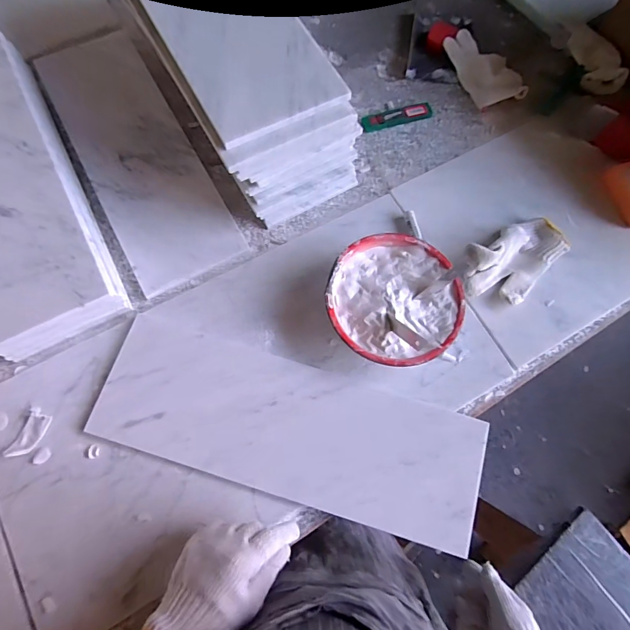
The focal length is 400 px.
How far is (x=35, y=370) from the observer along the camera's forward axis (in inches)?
19.58

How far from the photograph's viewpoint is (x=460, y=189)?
608 millimetres

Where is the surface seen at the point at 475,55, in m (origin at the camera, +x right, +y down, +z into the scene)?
(0.269, -0.434, 0.671)

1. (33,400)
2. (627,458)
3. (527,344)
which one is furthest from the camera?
(627,458)

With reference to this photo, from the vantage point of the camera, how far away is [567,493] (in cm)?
116.6

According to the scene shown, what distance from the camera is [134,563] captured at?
43.5 centimetres

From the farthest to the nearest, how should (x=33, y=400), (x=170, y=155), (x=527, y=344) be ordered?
(x=170, y=155) → (x=527, y=344) → (x=33, y=400)

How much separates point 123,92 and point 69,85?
0.294 ft

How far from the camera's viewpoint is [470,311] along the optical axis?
536 millimetres

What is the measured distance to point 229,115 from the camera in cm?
42.7

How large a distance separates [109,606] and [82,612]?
27mm

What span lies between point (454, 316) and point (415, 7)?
1.943ft

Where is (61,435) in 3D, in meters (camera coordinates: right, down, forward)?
(-0.297, 0.142, 0.469)

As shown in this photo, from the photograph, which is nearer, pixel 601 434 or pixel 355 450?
pixel 355 450

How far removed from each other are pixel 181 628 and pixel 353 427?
0.814 ft

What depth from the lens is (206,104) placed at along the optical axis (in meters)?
0.43

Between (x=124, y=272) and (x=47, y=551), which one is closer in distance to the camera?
(x=47, y=551)

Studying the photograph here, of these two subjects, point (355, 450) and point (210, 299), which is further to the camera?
point (210, 299)

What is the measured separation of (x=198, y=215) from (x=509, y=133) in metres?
0.51

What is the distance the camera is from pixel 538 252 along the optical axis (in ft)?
1.82

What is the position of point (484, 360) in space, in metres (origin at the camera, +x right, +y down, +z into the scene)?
(0.218, 0.059, 0.515)

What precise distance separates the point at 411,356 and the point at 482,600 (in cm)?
31.6

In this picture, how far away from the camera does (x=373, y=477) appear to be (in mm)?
462
